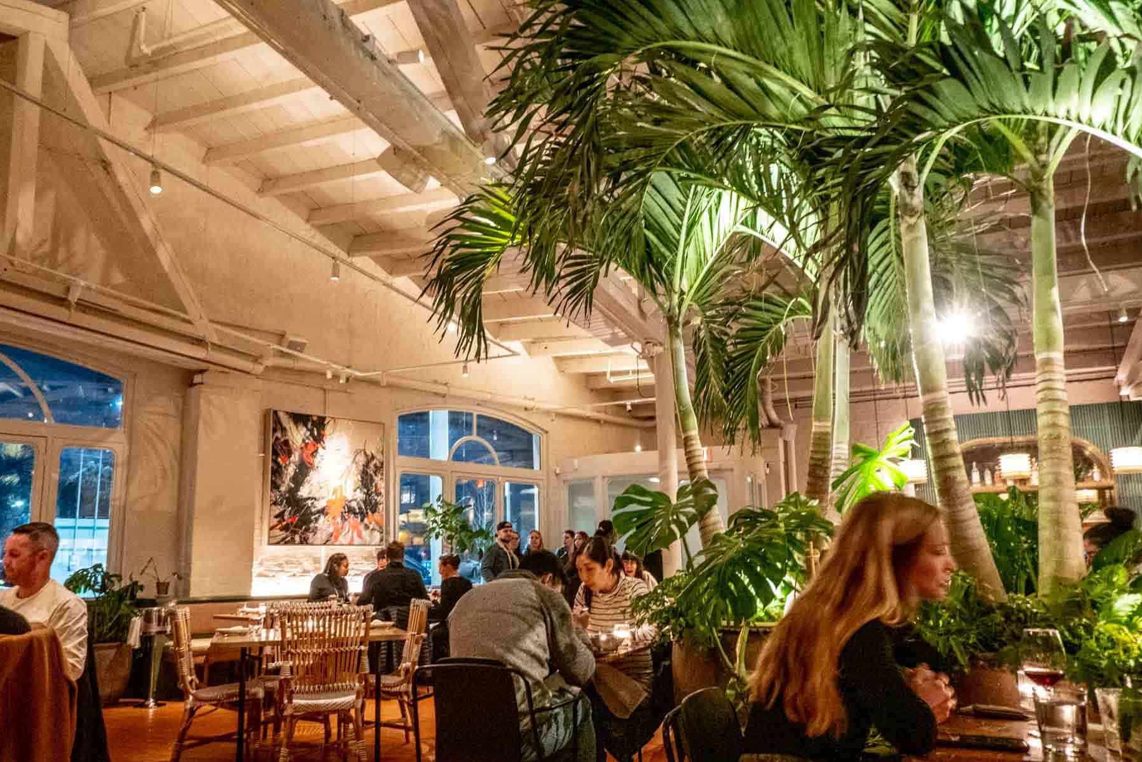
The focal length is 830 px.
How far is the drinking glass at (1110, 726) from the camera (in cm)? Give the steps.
Edge pixels: (1110, 687), (1111, 753)
Physical size: about 14.1 cm
Apparent size = sqrt((1111 - 1110)^2 + (753 - 687)^2) = 66 px
Distance from the camera = focal length * physical size / apparent size = 830 * 14.1 / 66 = 177.3 cm
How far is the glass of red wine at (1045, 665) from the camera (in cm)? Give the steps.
Edge pixels: (1037, 628), (1037, 694)
Physical size: about 15.1 cm
Apparent size = 694 - 628 = 66 px
Distance from the camera = focal length * physical size / apparent size = 830 * 15.1 / 66 = 189.9 cm
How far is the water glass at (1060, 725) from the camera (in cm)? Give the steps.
Edge pixels: (1061, 684), (1061, 756)
Physical size: about 16.0 cm
Apparent size = 756 - 684 = 72 px
Distance from the camera = focal length * physical size / apparent size = 830 * 16.0 / 72 = 184.4 cm
